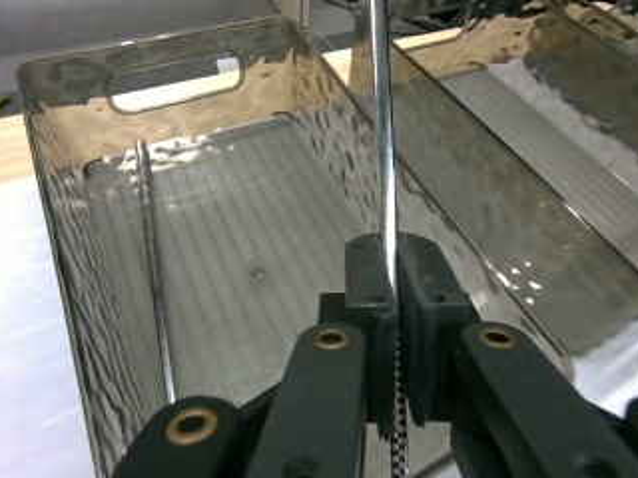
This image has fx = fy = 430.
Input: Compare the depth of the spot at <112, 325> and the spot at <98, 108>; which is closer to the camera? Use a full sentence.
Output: Between the spot at <112, 325> and the spot at <98, 108>, the lens is nearest to the spot at <112, 325>.
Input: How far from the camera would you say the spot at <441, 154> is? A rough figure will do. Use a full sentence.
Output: In this image, the depth of the spot at <441, 154> is roughly 0.27 m.
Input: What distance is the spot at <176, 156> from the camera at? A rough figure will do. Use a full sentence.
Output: From the look of it, the spot at <176, 156> is 0.30 m from the camera.
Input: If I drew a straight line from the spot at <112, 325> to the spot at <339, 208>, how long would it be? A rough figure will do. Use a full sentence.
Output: From the spot at <112, 325> to the spot at <339, 208> it is 0.15 m.
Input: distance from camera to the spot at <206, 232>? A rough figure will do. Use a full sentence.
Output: The spot at <206, 232> lies at roughly 0.27 m from the camera.
